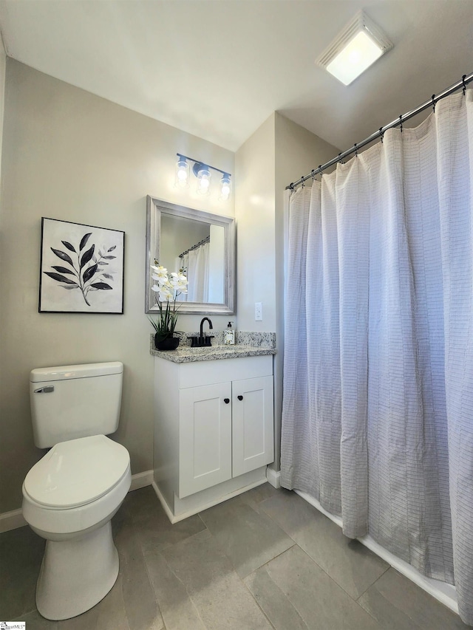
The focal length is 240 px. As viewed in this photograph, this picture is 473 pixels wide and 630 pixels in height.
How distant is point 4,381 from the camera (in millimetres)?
1260

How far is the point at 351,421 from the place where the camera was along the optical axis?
1.15 m

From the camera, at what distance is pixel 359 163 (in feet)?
4.03

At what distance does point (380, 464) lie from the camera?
1091 millimetres

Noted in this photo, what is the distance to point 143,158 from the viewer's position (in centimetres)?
170

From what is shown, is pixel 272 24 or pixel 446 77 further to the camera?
pixel 446 77

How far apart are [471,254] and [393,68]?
1.34 metres

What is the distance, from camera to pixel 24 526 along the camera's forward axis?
4.21ft

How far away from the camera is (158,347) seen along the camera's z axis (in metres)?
1.56

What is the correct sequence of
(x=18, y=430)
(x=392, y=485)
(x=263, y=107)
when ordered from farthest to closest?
1. (x=263, y=107)
2. (x=18, y=430)
3. (x=392, y=485)

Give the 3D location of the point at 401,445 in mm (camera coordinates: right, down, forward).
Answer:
(681, 539, 1000)

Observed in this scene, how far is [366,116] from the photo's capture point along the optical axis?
1744 mm

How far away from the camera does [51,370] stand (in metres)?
1.27

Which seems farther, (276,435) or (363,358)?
(276,435)

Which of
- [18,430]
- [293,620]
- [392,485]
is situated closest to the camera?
[293,620]

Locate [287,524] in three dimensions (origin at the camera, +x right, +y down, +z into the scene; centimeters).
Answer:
(27, 111, 128)

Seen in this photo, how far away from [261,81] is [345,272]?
4.28ft

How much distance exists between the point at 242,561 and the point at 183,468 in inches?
18.3

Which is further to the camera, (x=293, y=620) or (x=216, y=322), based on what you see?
(x=216, y=322)

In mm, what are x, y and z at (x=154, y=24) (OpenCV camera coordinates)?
(-405, -1440, 1202)

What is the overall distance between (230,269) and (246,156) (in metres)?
0.93

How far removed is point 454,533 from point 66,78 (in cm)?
288

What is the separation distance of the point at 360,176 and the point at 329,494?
65.4 inches
